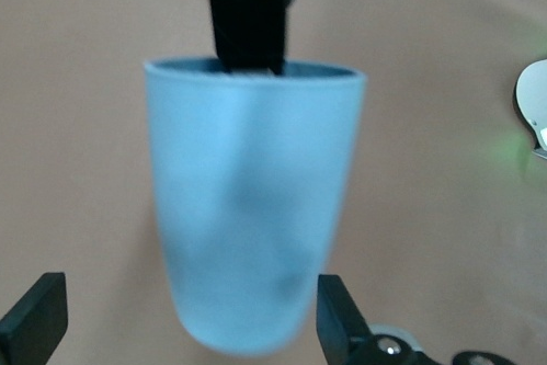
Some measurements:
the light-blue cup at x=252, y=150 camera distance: 6.0 inches
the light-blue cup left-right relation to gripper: Right
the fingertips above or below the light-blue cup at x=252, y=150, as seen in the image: Below
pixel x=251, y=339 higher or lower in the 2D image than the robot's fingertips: Lower
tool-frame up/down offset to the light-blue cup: Up by 2.3 inches
